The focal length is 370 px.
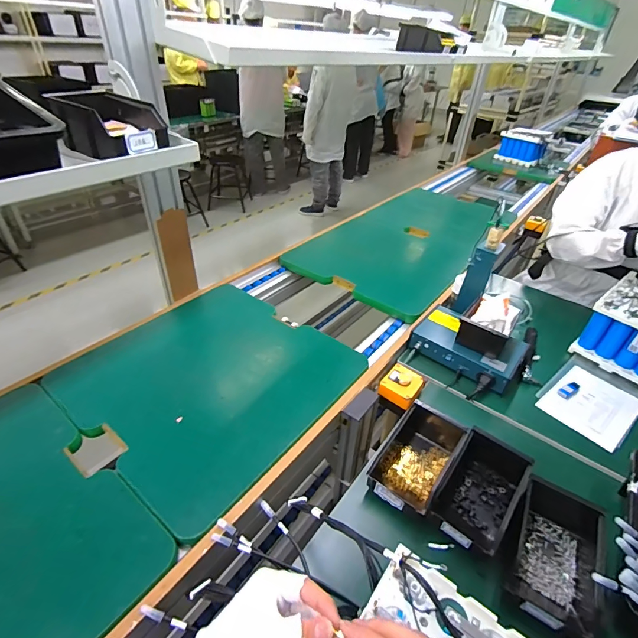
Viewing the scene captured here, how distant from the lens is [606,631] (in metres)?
0.495

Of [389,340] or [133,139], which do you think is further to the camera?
[389,340]

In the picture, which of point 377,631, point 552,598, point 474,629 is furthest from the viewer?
point 552,598

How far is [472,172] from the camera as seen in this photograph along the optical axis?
2.212m

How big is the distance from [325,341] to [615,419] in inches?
25.15

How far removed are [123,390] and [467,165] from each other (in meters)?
2.290

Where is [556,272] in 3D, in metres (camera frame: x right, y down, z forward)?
(0.742, -0.147, 1.159)

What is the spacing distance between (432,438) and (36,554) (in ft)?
2.101

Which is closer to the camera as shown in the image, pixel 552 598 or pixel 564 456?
pixel 552 598

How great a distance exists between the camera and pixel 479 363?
2.684 ft

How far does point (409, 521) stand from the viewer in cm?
58.0

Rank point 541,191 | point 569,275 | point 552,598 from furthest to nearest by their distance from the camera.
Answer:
point 541,191
point 569,275
point 552,598

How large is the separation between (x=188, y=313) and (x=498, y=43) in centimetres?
205.6

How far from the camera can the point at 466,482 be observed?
640 millimetres

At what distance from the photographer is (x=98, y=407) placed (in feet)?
2.237

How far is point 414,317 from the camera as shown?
3.181ft

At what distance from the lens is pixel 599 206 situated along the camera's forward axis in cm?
97.9

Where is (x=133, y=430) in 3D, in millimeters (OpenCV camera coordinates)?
(-329, 198, 660)

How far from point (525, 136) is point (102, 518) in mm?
2642

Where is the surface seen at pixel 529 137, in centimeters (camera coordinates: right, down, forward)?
(123.5, -106.8, 218.4)

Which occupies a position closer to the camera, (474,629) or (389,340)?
(474,629)

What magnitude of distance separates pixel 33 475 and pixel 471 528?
2.264 feet

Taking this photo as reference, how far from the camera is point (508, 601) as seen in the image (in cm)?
50.1
